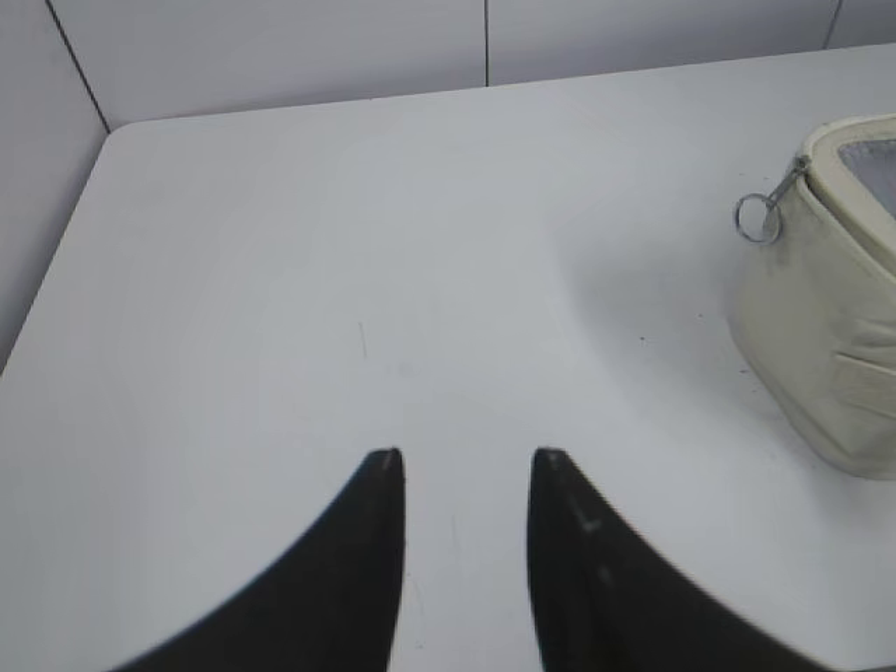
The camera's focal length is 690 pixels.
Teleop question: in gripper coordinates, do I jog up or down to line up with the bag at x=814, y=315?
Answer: You'd move down.
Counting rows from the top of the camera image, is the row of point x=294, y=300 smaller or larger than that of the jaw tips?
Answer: The row number is smaller for point x=294, y=300.
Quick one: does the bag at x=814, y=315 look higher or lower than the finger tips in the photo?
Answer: The bag at x=814, y=315 is higher in the photo.
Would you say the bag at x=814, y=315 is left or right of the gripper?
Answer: Right, as far as I can tell.
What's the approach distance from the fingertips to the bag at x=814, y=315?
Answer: Approximately 236 millimeters.
